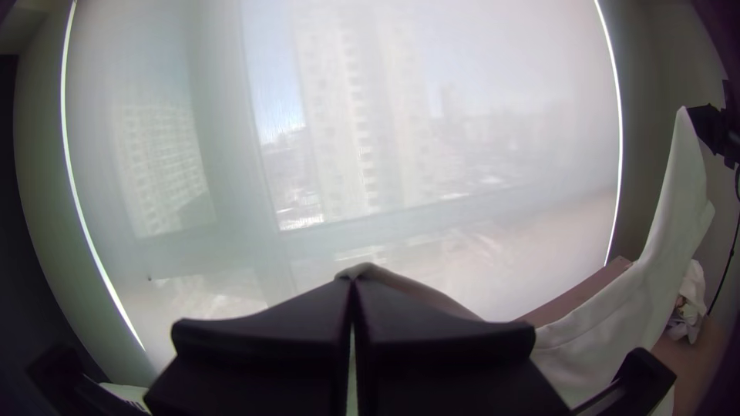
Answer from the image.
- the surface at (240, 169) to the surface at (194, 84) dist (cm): 23
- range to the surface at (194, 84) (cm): 46
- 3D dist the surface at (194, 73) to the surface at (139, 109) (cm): 17
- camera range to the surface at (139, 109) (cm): 45
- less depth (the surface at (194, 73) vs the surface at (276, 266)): surface at (194, 73)
